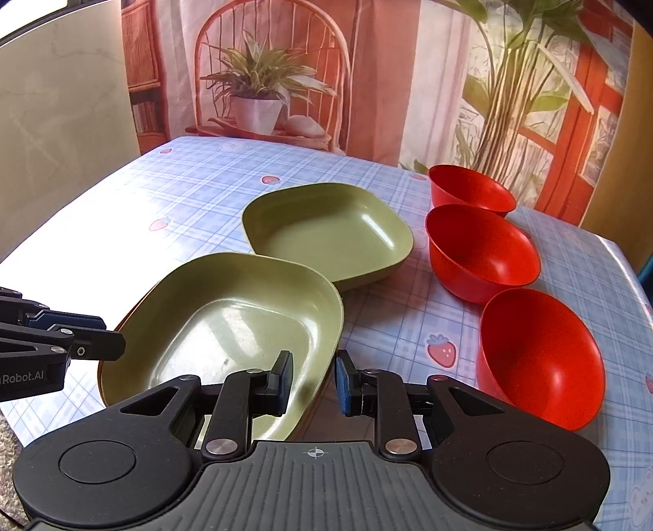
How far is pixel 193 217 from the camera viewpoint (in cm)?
34.2

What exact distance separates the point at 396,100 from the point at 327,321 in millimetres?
503

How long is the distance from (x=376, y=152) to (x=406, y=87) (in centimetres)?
15.7

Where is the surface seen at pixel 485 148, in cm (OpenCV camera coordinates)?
(31.8, -25.3, 45.8)

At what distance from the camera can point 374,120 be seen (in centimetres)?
53.5

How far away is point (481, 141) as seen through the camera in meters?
0.45

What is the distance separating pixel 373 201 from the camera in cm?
32.1

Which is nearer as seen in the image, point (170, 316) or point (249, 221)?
point (170, 316)

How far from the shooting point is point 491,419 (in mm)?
60

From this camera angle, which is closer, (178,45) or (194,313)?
(194,313)

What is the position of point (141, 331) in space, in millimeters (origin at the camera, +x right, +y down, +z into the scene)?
(-115, 31, 179)

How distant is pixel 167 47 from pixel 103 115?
1.439 ft

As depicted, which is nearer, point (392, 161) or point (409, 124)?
point (409, 124)

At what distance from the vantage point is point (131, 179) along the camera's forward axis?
429 millimetres

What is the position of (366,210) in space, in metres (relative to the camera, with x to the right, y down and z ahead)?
(0.058, -0.082, 0.327)

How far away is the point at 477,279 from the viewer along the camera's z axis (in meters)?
0.21

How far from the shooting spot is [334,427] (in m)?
0.18

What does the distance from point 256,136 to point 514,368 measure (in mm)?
684

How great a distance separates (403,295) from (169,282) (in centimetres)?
19.4

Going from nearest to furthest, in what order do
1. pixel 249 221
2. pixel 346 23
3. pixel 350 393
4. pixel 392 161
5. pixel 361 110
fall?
pixel 350 393 < pixel 249 221 < pixel 346 23 < pixel 361 110 < pixel 392 161

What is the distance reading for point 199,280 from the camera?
20.8 centimetres

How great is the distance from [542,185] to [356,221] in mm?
407

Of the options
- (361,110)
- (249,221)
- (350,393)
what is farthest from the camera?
(361,110)
